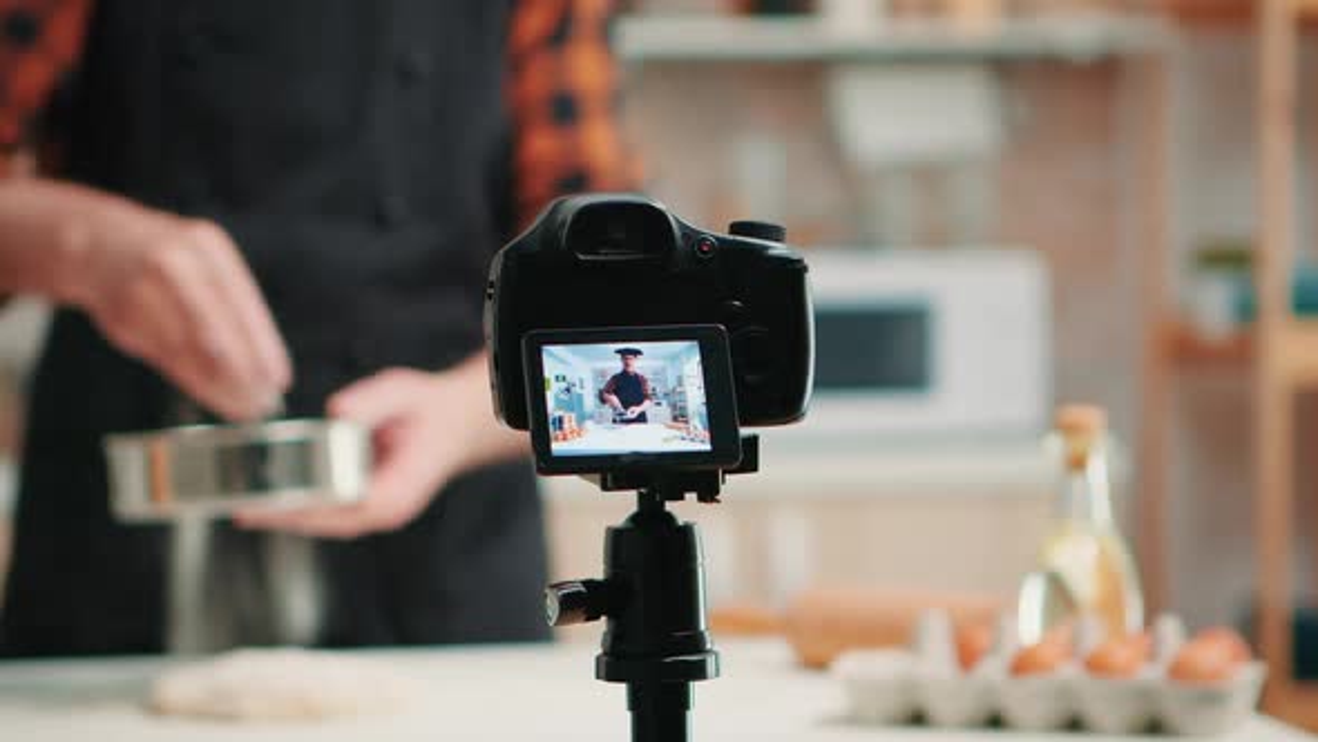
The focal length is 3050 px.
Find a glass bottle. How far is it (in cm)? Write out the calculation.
Location: (1086, 537)
Opposite edges: (1080, 405), (1104, 633)
Size in pixels = √((1104 − 1080)² + (633 − 405)²) = 229 px
True size ≈ 15.7 cm
Distance = focal length × true size ÷ size in pixels = 3050 × 15.7 ÷ 229 = 209.1 cm
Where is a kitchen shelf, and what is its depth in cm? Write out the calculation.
Location: (885, 41)
Opposite edges: (617, 41), (1167, 41)
Size in pixels = 1167 − 617 = 550 px
True size ≈ 79.4 cm
Distance = focal length × true size ÷ size in pixels = 3050 × 79.4 ÷ 550 = 440.3 cm
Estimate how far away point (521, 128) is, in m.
2.719
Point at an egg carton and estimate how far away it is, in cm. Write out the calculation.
Location: (1039, 696)
Opposite edges: (834, 673), (1254, 700)
Size in pixels = √((1254 − 834)² + (700 − 673)²) = 421 px
True size ≈ 26.3 cm
Distance = focal length × true size ÷ size in pixels = 3050 × 26.3 ÷ 421 = 190.5 cm
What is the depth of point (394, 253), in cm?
271.2
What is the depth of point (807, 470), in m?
4.010
